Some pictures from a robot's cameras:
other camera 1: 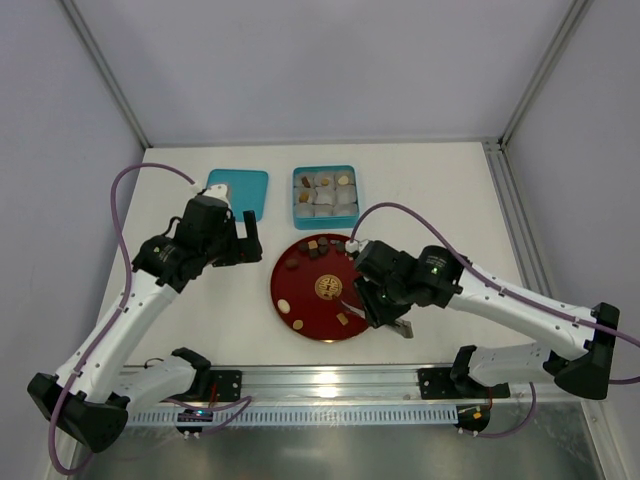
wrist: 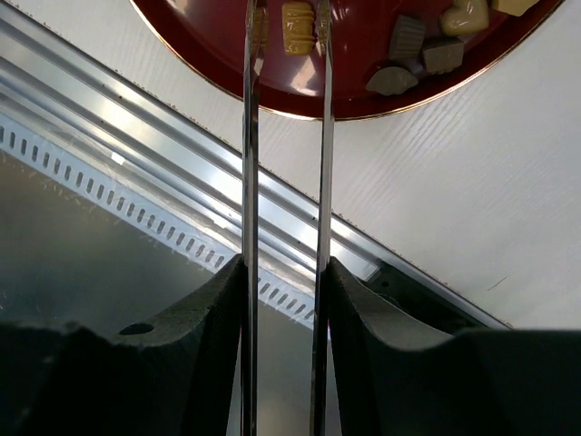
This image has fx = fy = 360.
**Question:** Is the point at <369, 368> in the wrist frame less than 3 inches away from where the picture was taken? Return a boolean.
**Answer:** True

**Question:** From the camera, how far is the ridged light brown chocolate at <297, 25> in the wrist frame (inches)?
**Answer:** Around 8.7 inches.

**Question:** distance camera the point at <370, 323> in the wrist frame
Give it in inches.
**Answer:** Around 3.0 inches.

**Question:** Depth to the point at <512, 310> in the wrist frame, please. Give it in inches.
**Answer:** Around 13.1 inches.

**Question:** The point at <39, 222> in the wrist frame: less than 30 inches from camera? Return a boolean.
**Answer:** True

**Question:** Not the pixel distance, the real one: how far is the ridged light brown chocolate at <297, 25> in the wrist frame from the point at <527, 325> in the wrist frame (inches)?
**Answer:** Around 13.3 inches.

